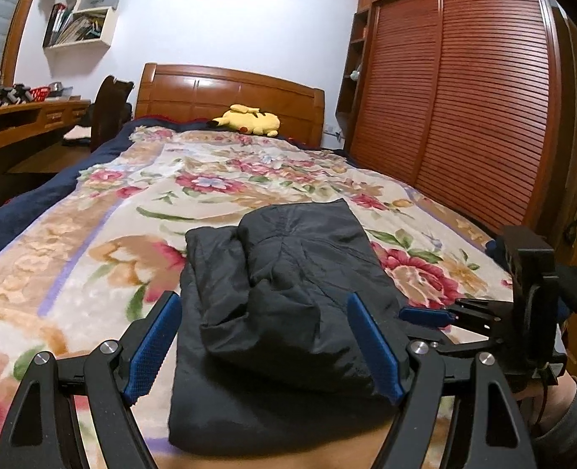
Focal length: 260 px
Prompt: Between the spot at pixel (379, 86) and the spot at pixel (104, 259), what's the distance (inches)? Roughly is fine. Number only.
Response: 66

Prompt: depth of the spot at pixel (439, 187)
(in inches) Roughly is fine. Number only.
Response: 41

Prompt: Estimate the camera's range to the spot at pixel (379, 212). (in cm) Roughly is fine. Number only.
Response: 73

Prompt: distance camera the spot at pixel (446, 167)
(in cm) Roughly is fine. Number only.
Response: 99

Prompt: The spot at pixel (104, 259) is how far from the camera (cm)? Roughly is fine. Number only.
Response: 28

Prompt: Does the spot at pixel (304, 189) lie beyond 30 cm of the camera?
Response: yes

